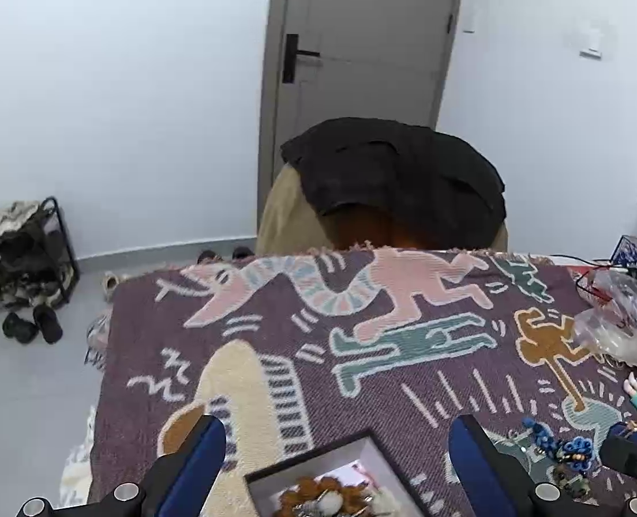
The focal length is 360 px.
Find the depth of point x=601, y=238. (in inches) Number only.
33.3
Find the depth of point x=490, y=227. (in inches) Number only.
26.7
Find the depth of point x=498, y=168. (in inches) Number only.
51.3
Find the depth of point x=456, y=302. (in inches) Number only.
18.8
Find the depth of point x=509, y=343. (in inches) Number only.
16.2
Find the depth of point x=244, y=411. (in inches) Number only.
12.0
